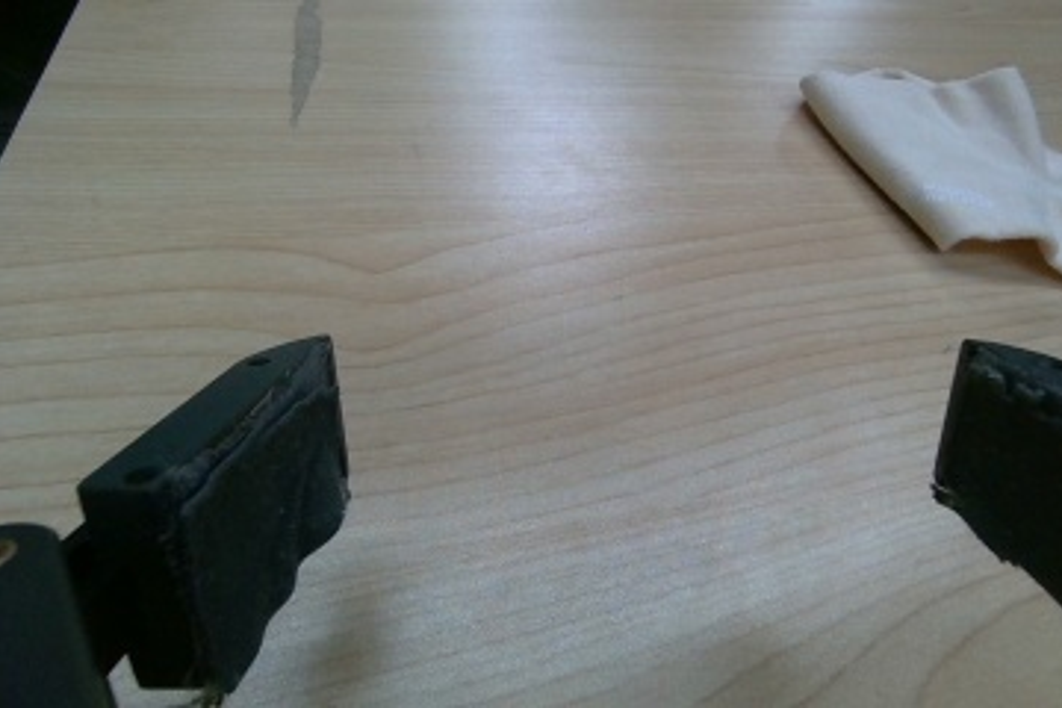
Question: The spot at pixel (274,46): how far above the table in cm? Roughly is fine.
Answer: 0

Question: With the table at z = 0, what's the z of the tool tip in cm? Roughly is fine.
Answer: 2

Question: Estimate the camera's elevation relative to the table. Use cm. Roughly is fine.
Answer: 11

